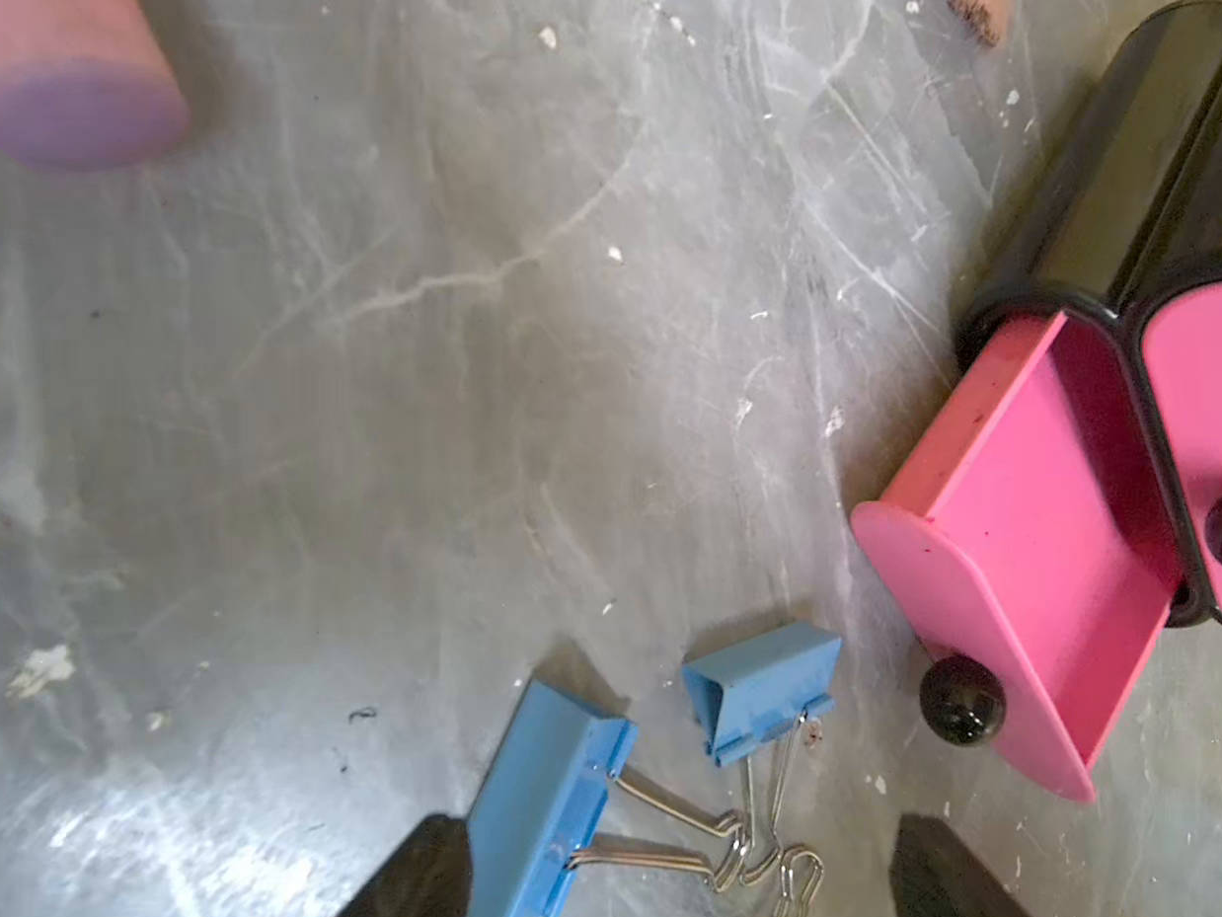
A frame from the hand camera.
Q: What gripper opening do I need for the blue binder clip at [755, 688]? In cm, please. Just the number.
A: 3.0
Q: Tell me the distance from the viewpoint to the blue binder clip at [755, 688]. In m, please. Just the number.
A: 0.196
